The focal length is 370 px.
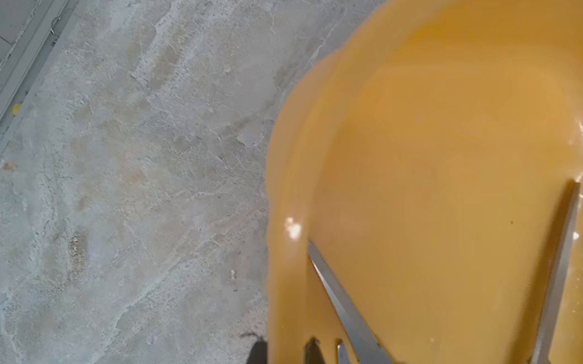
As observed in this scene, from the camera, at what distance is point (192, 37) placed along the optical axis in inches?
9.50

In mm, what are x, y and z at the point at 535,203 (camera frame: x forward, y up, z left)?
(158, -8, -103)

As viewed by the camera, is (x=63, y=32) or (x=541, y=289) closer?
(x=541, y=289)

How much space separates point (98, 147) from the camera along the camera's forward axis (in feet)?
0.762

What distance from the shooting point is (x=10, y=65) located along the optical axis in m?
0.283

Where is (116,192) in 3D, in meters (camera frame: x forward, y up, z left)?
(0.228, -0.005, 0.107)

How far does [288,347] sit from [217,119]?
17.9 centimetres

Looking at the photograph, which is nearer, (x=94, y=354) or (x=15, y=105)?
(x=94, y=354)

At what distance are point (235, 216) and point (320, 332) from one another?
92 mm

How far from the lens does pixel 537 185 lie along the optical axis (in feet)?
0.514

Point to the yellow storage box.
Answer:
(492, 72)

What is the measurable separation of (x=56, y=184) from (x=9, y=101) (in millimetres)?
78

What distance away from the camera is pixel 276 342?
0.073 metres

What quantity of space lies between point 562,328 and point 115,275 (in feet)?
0.749

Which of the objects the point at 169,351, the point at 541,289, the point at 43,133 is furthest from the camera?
the point at 43,133

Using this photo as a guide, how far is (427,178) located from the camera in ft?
0.486

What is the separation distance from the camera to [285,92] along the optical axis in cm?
23.3

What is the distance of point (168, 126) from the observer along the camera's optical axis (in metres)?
0.233
